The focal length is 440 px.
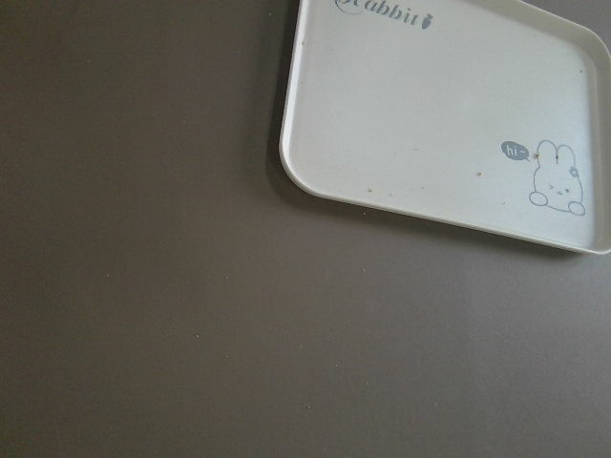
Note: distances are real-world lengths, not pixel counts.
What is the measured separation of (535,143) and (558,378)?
0.639ft

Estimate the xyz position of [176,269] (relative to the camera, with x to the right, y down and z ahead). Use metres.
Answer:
(-0.080, 0.023, 0.274)

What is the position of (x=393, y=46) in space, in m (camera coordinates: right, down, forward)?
(0.071, -0.150, 0.359)

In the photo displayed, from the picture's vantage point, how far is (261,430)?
0.888 feet

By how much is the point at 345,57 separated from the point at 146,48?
0.145m

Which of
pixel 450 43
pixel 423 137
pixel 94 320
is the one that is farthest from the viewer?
pixel 450 43

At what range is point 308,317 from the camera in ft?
0.963

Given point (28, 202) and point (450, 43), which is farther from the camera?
point (450, 43)

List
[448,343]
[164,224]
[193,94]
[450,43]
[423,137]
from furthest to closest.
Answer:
[450,43] > [423,137] > [448,343] > [193,94] > [164,224]

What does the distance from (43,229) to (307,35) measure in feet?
0.744

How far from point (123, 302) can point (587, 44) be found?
469mm

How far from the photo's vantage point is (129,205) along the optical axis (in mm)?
273

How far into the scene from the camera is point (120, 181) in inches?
10.82

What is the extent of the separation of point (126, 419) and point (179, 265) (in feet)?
0.300

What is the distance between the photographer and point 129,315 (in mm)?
261

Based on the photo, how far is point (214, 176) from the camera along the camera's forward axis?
293 millimetres

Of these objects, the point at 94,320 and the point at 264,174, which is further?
the point at 264,174

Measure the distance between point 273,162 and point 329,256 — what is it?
0.248ft

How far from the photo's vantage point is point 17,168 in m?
0.258

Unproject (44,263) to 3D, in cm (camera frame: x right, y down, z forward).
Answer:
(-14.9, 1.8, 25.3)

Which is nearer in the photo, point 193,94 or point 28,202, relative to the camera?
point 28,202

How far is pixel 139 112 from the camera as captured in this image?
11.30 inches

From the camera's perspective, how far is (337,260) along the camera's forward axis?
308mm
